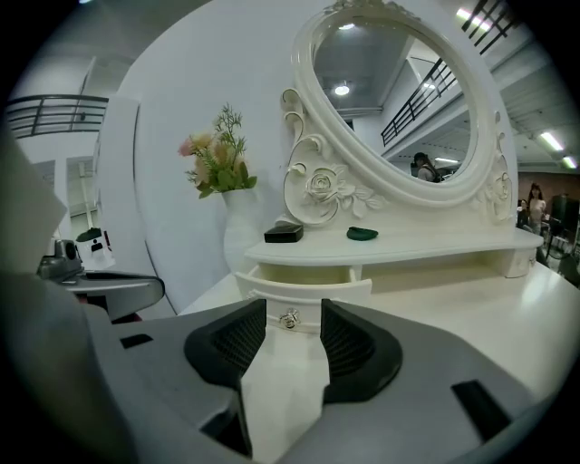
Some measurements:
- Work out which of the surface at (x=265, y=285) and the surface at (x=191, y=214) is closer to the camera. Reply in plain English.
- The surface at (x=265, y=285) is in front.
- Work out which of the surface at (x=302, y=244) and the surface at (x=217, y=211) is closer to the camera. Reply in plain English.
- The surface at (x=302, y=244) is in front.
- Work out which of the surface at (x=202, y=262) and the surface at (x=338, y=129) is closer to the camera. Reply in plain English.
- The surface at (x=338, y=129) is in front.
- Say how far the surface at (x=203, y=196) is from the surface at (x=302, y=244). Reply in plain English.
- Roughly 9.2 in in a straight line.
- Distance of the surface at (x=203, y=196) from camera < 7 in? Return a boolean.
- false
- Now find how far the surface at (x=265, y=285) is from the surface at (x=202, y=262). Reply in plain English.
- Estimated: 19.2 in.
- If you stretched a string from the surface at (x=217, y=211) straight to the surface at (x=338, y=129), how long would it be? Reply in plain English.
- It comes to 15.8 in.
